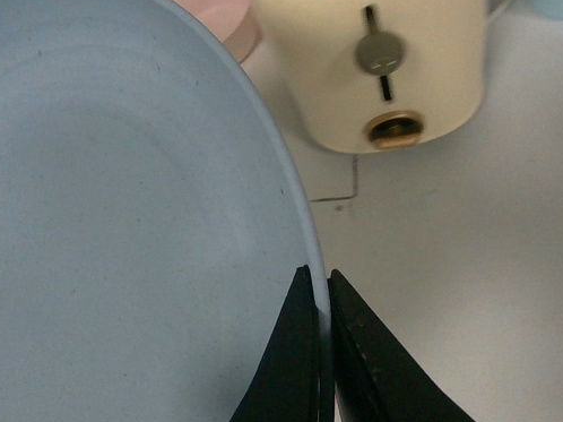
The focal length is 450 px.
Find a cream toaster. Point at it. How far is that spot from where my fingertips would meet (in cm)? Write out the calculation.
Where the fingertips would meet: at (298, 277), depth ~ 10.0 cm
Cream toaster: at (381, 25), depth ~ 22.1 cm
Ahead = object depth - fingertip depth = 22.1 - 10.0 = 12.1 cm
Right of the fingertips ~ 5.0 cm
Down from the fingertips ~ -9.7 cm
Total distance = sqrt(ahead**2 + right**2 + down**2) = sqrt(12.1**2 + 5.0**2 + (-9.7)**2) = 16.3 cm
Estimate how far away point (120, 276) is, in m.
0.134
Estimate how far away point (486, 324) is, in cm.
26.4
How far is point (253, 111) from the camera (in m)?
0.099
